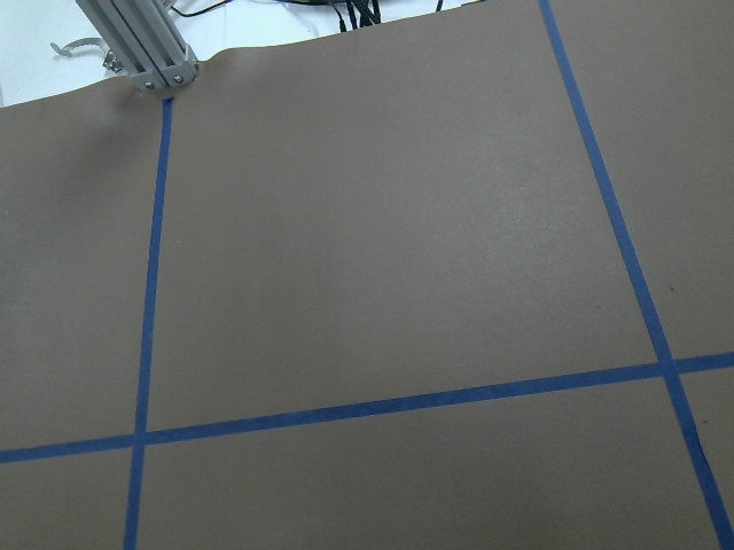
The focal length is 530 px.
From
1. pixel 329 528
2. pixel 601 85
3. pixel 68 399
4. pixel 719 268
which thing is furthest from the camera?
pixel 601 85

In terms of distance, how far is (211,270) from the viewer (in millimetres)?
468

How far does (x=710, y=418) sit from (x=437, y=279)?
0.683 feet

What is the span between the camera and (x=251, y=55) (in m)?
0.57

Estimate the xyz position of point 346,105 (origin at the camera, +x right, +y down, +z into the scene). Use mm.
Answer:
(-20, -164, 519)

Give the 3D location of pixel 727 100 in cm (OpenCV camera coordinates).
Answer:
(30.5, -14.6, 44.5)

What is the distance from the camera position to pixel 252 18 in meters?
0.75

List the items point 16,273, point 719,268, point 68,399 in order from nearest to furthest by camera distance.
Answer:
1. point 719,268
2. point 68,399
3. point 16,273

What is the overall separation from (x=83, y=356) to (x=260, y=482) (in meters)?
0.20

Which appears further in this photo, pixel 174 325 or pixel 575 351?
pixel 174 325

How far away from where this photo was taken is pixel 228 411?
41.1cm

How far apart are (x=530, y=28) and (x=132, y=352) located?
0.48 metres

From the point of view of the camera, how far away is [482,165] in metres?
0.46

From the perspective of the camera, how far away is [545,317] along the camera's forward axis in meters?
0.40

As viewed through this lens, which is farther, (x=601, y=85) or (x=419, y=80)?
(x=419, y=80)

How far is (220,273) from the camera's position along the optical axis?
465 millimetres

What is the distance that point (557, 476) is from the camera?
35.1cm

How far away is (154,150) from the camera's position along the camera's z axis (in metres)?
0.54

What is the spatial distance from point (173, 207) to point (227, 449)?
0.24m

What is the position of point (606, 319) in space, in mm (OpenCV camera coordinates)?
(175, 34, 388)

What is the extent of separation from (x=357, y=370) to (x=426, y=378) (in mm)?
53

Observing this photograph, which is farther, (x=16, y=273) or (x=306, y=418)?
(x=16, y=273)

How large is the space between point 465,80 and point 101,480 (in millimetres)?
466
